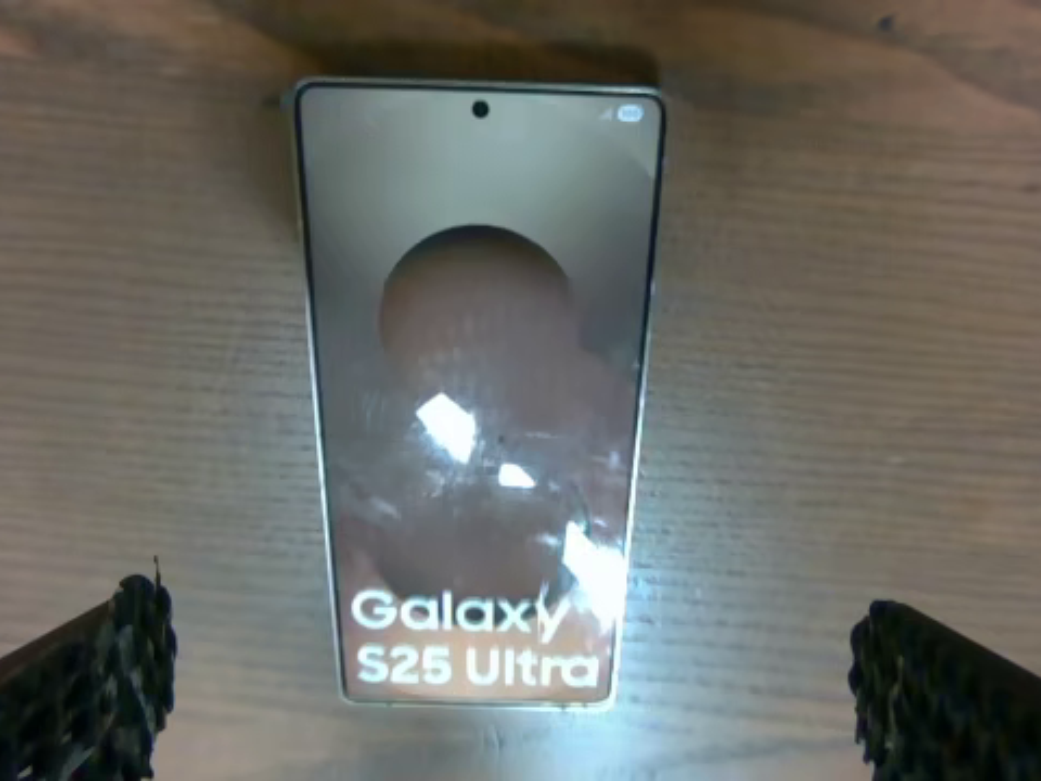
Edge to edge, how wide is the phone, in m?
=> I'd estimate 0.076 meters.
